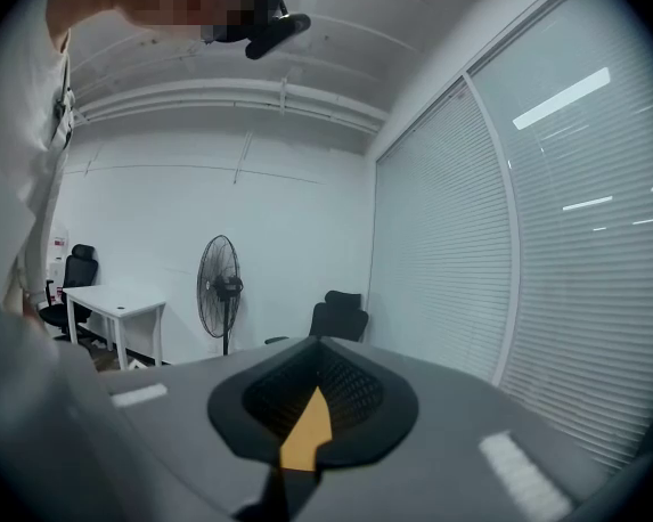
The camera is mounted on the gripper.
From the viewpoint of this photo, the spot at pixel 472,205 is 2 feet away.
Depth-wise, of the spot at pixel 174,337 and the spot at pixel 410,267, the nearer is the spot at pixel 410,267.
Comparing the spot at pixel 451,201 and the spot at pixel 237,285, the more distant object is the spot at pixel 237,285.
Seen from the camera, the spot at pixel 313,170 lies at a depth of 6 feet.
From where the picture was taken, the spot at pixel 247,239 is about 5 feet away.
Taking depth into account, the spot at pixel 237,285 and the spot at pixel 472,205 are 5 feet apart.
